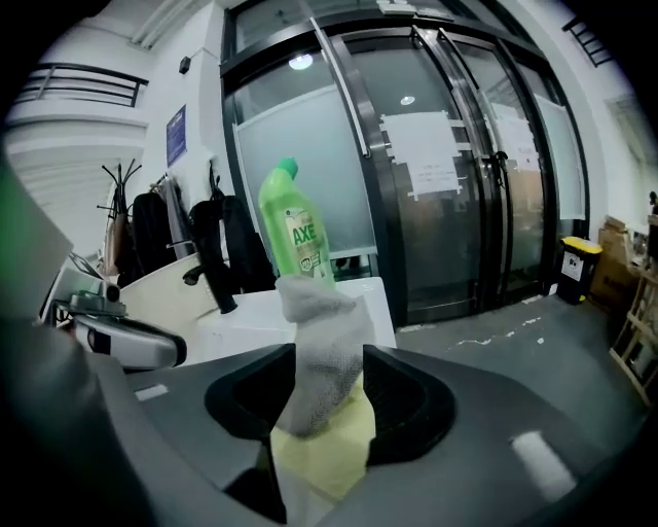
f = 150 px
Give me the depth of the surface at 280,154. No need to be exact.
38 inches
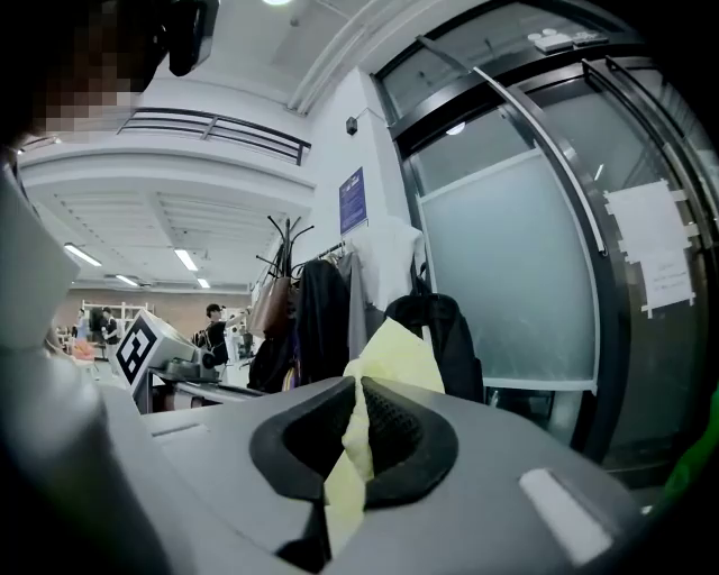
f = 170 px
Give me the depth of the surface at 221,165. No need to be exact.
47 inches
